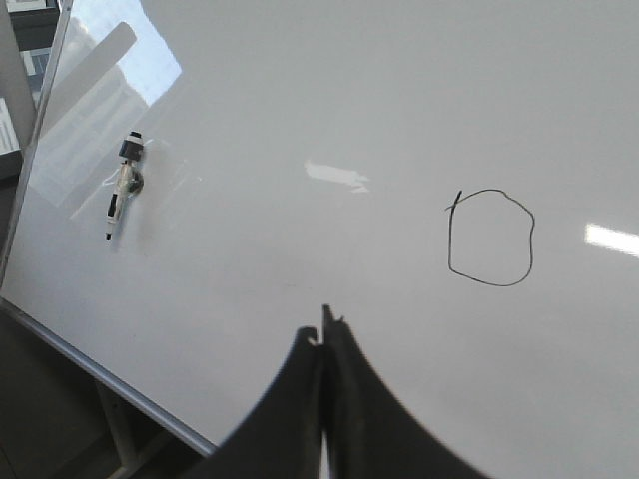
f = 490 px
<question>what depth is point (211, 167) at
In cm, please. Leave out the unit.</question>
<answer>57.1</answer>
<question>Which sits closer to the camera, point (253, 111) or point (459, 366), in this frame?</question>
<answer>point (459, 366)</answer>
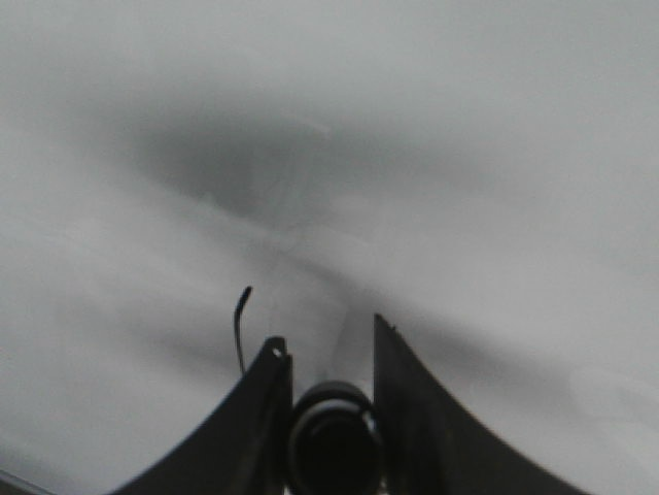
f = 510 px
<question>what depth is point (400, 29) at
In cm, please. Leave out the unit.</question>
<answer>15.5</answer>
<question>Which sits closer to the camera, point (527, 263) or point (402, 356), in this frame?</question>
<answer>point (402, 356)</answer>
